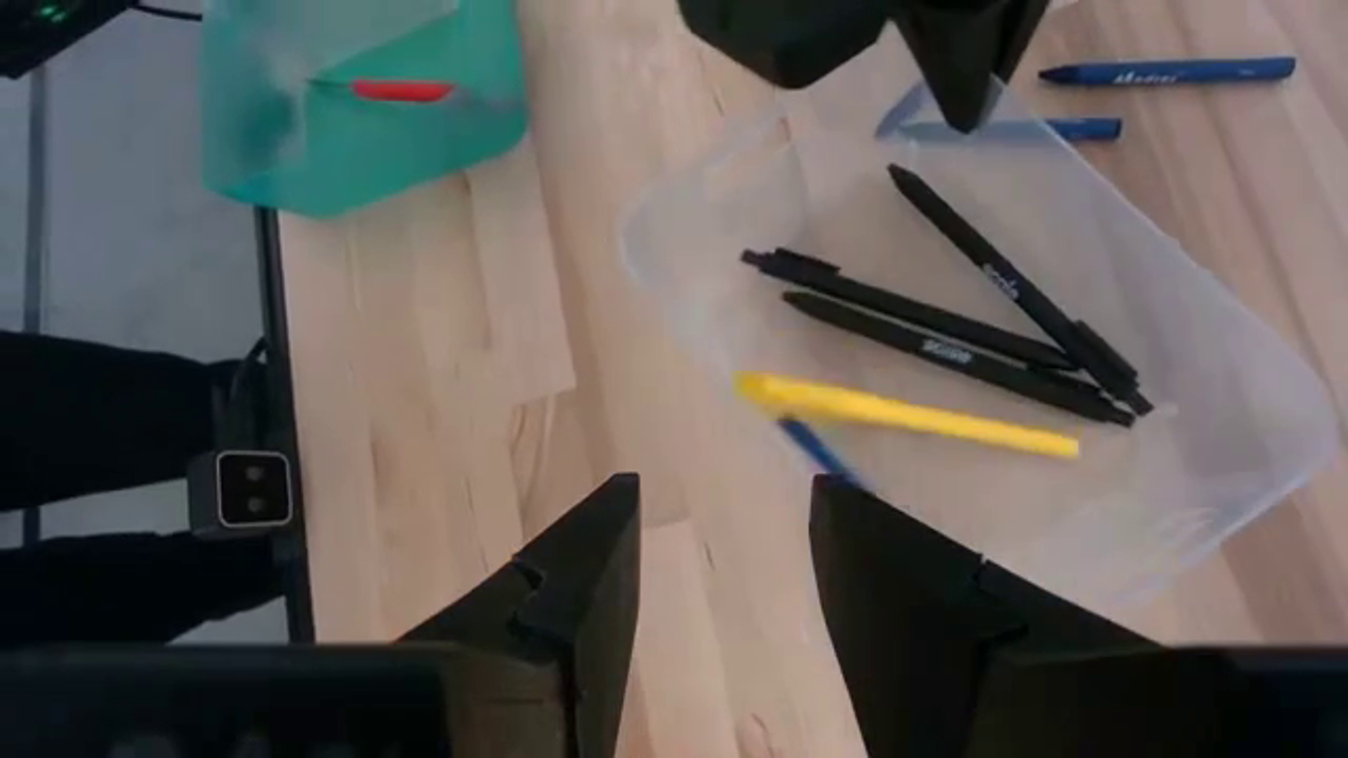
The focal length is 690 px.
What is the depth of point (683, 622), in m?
0.321
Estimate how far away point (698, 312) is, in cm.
34.1
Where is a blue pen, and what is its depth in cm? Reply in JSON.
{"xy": [1247, 70], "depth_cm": 27.0}
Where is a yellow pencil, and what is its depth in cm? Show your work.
Pixel: (803, 399)
Edge pixels: (738, 386), (1080, 450)
Size in pixels = √((1080 - 738)² + (450 - 386)²) = 348 px
Actual size ≈ 14.5 cm
Distance from the camera = focal length × actual size / size in pixels = 690 × 14.5 / 348 = 28.8 cm
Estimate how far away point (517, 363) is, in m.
0.374
